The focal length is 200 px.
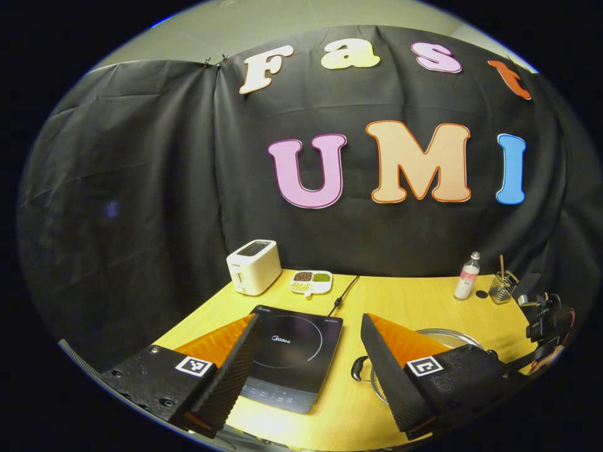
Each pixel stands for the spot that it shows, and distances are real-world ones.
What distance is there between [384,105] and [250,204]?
25.28 inches

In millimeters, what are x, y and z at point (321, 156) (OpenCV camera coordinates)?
(62, -261, 620)

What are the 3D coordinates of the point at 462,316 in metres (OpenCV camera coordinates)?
(0.470, 0.303, 0.388)

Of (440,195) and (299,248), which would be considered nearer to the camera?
(440,195)

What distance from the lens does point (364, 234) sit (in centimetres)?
65.8

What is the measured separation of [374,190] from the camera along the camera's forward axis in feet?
1.923

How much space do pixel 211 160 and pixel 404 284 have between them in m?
0.978

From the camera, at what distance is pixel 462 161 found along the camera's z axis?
43.3 cm

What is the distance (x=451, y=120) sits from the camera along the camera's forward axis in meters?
0.401

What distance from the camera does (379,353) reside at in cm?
9.0

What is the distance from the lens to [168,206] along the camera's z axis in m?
0.665

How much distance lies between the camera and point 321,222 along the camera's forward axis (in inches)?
27.73

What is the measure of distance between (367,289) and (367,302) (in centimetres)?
7.9

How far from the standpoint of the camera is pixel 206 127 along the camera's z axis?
73.8 centimetres

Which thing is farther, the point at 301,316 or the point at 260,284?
the point at 260,284

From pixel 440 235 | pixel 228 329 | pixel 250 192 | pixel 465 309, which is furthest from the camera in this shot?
pixel 250 192

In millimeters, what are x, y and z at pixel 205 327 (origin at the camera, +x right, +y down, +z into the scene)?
(-297, 343, 484)

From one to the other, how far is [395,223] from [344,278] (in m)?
0.304

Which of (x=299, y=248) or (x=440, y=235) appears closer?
(x=440, y=235)

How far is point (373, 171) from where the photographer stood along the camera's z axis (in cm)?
57.0

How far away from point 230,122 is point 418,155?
744 millimetres

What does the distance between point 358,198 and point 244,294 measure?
55.0cm

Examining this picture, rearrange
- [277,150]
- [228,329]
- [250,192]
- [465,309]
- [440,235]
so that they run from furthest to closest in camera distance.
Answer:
[250,192] > [277,150] > [440,235] > [465,309] > [228,329]
